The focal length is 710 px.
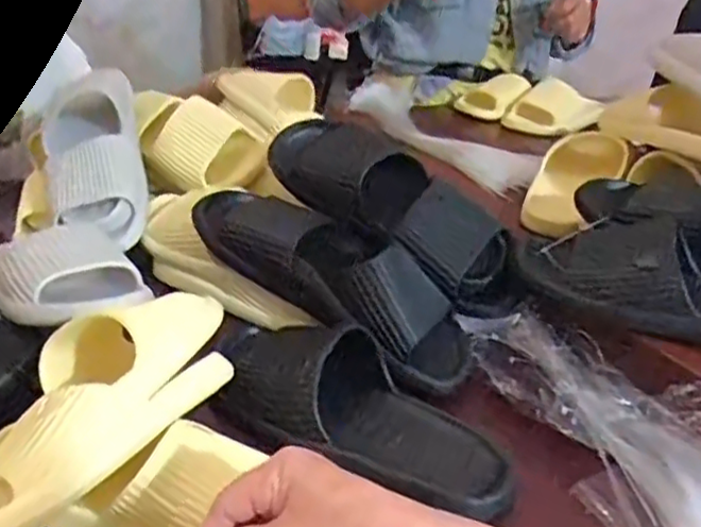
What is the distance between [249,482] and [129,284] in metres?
0.299

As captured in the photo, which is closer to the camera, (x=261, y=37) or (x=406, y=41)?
(x=406, y=41)

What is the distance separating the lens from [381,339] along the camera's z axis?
601mm

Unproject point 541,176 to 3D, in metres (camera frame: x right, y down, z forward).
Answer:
(0.220, -0.100, 0.819)

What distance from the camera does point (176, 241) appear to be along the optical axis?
0.720 m

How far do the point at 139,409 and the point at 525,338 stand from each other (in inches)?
13.98

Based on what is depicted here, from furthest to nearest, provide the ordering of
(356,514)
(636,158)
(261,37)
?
(261,37), (636,158), (356,514)

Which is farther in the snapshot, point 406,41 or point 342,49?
point 342,49

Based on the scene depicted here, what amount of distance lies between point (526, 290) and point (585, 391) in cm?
11.0

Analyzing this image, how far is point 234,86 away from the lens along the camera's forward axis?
94.8 cm

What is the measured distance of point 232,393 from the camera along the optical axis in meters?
0.582

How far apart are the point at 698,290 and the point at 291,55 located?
2.391 metres

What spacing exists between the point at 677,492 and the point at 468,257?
25.2 centimetres

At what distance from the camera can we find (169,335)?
49.6 cm

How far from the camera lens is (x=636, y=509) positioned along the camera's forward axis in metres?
0.506

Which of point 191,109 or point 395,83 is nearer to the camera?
point 191,109

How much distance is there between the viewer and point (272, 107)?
3.087 ft

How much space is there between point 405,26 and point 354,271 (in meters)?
0.671

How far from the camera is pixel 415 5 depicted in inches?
43.73

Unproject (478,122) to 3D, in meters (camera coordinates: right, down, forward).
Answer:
(0.203, -0.223, 1.127)

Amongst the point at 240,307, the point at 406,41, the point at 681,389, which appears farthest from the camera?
the point at 406,41

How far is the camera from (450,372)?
0.603 m

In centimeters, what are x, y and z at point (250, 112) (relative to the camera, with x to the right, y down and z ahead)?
(-13.6, -20.4, 96.1)
